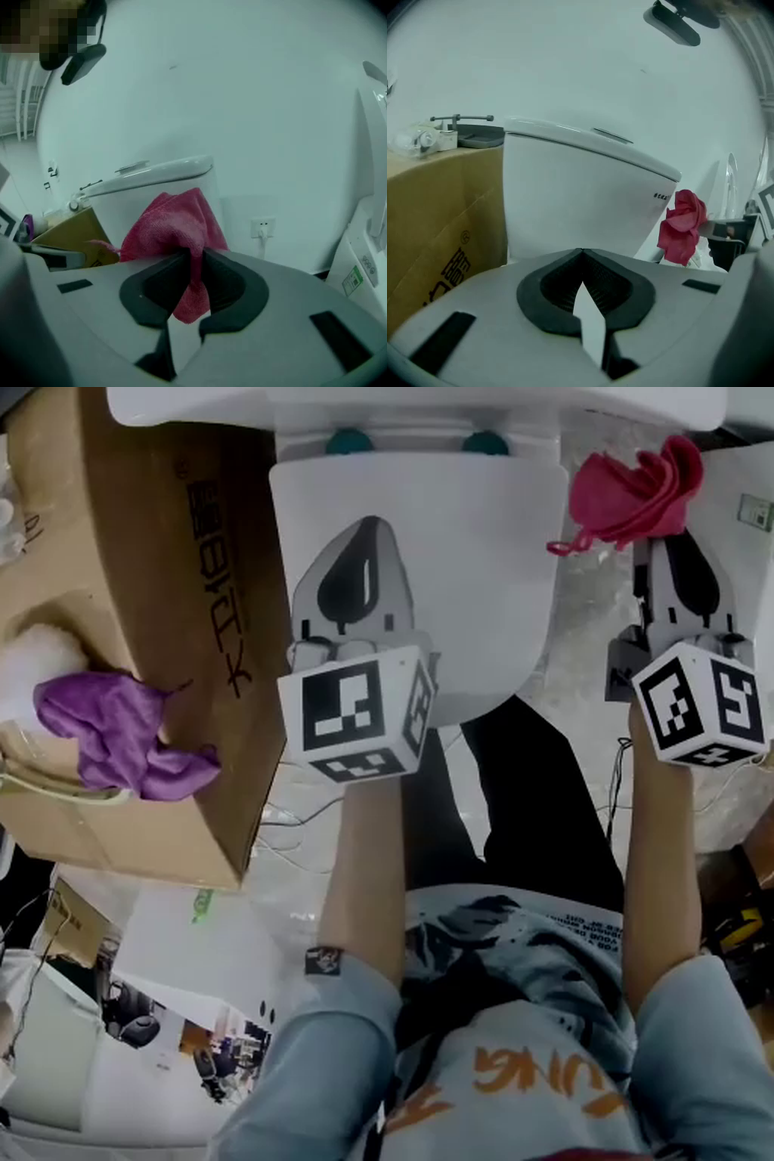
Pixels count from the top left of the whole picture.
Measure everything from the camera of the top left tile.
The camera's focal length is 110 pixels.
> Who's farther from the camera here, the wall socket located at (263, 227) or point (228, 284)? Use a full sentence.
Between the wall socket located at (263, 227) and point (228, 284), the one lying at greater depth is the wall socket located at (263, 227).
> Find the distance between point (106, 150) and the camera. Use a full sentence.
Relative to the camera, point (106, 150) sits at a depth of 45.9 cm.
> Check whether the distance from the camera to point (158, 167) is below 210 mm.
Yep.
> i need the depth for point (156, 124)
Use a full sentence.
From the viewpoint of this photo, point (156, 124) is 34.6 cm away.
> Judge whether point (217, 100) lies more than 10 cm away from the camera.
Yep.
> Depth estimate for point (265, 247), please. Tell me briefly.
The distance from the camera to point (265, 247) is 37.2 cm.
